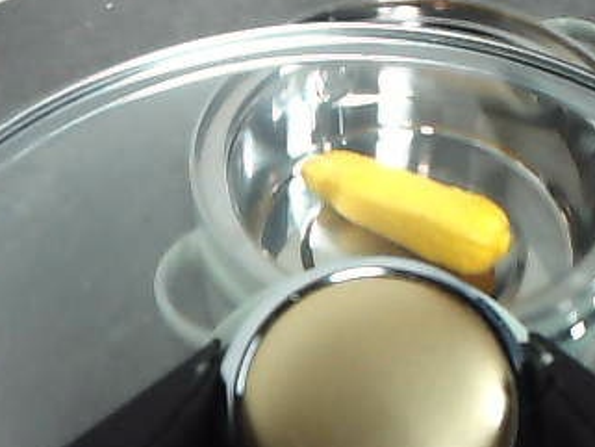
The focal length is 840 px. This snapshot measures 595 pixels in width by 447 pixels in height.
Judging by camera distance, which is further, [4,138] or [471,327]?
[4,138]

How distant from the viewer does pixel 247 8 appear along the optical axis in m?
0.736

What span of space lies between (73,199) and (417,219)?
249 millimetres

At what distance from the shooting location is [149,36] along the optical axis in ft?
2.363

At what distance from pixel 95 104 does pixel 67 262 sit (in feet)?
1.173

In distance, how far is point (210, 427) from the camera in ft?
0.374

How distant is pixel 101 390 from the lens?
1.679ft

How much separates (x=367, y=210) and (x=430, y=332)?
36.0 centimetres

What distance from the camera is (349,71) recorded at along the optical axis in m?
0.245

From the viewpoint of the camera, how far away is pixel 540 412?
110mm

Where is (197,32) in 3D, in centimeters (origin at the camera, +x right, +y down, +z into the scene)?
(-8.4, -16.2, 71.8)

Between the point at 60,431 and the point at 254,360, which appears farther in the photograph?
the point at 60,431

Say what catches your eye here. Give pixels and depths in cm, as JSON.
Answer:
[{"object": "tapered yellow-orange corn", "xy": [408, 210], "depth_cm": 45.7}]

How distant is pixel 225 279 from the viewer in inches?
16.55

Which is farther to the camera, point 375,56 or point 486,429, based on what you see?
point 375,56

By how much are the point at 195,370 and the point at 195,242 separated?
1.037 ft

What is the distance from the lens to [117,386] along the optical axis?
0.512 metres

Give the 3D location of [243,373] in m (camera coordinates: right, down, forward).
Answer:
(-0.007, 0.020, 0.112)
